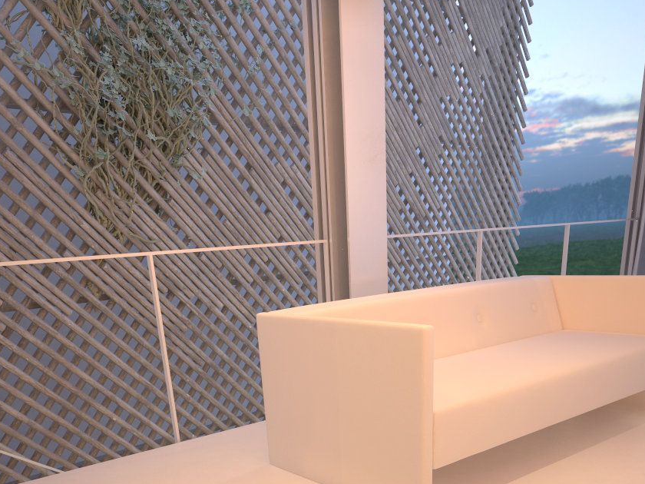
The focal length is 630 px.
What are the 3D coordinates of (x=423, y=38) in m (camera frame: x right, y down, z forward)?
(0.63, -1.17, 4.83)

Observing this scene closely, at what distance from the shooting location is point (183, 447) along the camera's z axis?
1.61 meters

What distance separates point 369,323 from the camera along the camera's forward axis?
45.5 inches

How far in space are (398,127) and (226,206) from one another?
4.89 ft

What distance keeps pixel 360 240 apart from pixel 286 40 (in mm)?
2248

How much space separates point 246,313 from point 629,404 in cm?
230

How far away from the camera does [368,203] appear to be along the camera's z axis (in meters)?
2.00

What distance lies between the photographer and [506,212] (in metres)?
5.76

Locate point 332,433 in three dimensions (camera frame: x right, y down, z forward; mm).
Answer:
(21, 363, 1247)

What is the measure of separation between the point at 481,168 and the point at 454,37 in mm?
867

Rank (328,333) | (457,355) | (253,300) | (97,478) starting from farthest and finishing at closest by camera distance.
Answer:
1. (253,300)
2. (457,355)
3. (97,478)
4. (328,333)

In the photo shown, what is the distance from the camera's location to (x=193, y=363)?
338cm

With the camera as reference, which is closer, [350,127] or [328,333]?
[328,333]

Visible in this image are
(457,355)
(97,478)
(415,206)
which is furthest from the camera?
(415,206)

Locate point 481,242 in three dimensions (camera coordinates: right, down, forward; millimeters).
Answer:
(573, 7, 2482)

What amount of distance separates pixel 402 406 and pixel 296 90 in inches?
126

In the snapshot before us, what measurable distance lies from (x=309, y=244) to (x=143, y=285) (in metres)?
1.15

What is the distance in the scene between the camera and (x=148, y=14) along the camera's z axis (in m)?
3.34

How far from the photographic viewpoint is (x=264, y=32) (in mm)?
3919

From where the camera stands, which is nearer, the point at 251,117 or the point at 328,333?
the point at 328,333

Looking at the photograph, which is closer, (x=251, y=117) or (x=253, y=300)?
(x=251, y=117)

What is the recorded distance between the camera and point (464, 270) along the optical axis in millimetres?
5241

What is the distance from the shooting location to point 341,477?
1.23 meters
